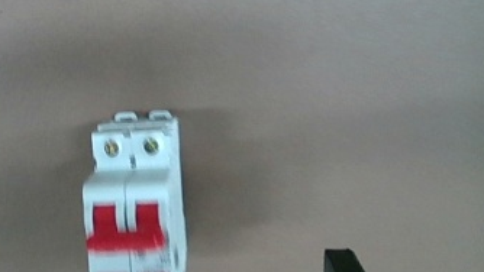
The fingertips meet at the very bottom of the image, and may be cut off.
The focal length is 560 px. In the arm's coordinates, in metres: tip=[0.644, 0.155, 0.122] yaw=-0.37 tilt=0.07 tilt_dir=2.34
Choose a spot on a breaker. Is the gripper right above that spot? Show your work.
Breaker: at (132, 191)
Going straight down, the gripper lands at: (186, 161)
Gap right in the picture ≈ -0.019 m
Gap up in the picture ≈ 0.000 m
Picture right, in the arm's axes = (cos(yaw), sin(yaw)) = (cos(-0.37), sin(-0.37)) = (0.932, -0.362)
Picture up, in the arm's axes = (-sin(yaw), cos(yaw)) = (0.362, 0.932)
Move = gap right × picture right + gap up × picture up = -0.019 × (0.932, -0.362) + 0.000 × (0.362, 0.932) = (-0.018, 0.007) m
Goal = tip + move = (0.644, 0.155) + (-0.018, 0.007) = (0.626, 0.162) m
Distance to move = √((-0.018)² + 0.007²) = 0.019 m
Lined up (within 0.02 m)? 0.019 < 0.02, so yes
